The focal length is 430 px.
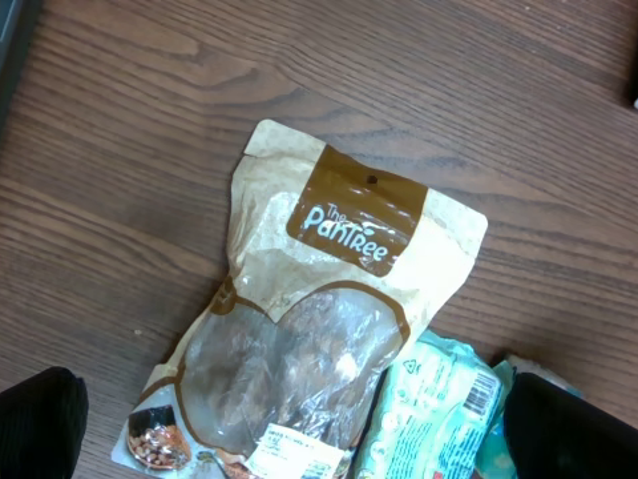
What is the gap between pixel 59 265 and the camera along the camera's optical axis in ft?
0.85

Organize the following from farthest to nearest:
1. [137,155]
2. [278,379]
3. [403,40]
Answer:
[403,40] → [137,155] → [278,379]

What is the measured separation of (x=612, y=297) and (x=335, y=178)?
21.7 cm

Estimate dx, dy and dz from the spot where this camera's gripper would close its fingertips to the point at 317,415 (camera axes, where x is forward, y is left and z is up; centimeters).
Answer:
(15.4, -0.6, -6.8)

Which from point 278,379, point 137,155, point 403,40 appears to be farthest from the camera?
point 403,40

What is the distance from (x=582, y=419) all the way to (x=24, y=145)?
0.980 feet

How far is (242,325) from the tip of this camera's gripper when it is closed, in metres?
0.15

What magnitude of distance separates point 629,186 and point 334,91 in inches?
8.46

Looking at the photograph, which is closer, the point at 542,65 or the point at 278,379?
the point at 278,379

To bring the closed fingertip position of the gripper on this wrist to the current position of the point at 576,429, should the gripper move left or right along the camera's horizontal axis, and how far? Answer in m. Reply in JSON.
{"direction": "right", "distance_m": 0.051}

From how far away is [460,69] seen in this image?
0.946ft

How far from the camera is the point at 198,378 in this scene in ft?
0.80

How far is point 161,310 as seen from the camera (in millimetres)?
268

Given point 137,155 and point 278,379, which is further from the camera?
point 137,155

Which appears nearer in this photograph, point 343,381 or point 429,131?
point 343,381

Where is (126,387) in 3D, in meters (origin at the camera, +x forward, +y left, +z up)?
(0.268, 0.123, -0.095)

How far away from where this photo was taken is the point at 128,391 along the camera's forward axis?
26.8 cm

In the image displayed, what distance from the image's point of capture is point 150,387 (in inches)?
9.82

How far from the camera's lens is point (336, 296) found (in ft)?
0.82

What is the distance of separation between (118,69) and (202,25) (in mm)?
58

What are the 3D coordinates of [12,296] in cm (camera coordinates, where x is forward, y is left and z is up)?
(25.5, 19.1, -3.5)

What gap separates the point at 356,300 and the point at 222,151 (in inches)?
4.86

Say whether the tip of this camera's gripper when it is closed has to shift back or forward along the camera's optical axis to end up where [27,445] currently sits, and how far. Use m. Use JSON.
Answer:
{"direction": "back", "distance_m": 0.019}

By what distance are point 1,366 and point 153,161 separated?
0.16 m

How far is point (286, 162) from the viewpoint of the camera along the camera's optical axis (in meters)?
0.26

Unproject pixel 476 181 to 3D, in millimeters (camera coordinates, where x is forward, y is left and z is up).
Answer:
(294, -104, 38)

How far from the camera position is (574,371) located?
0.31 metres
